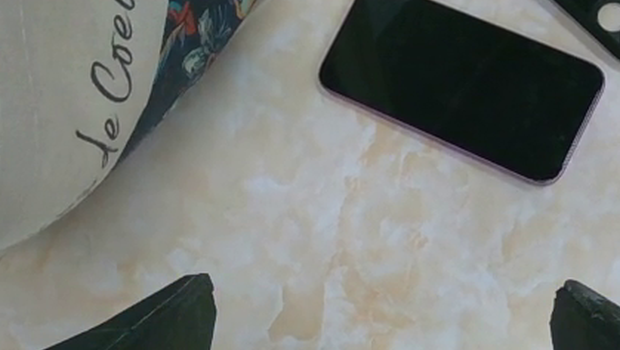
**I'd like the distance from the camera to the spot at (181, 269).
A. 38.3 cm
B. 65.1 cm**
A.

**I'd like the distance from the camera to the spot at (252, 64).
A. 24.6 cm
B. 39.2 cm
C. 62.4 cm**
B.

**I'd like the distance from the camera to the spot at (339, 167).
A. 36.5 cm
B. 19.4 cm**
A.

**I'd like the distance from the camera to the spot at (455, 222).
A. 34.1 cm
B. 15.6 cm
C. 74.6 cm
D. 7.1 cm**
A.

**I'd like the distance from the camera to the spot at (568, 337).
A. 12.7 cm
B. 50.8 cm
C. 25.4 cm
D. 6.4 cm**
A.

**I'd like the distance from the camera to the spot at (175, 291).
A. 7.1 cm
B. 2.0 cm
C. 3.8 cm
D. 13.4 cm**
D.

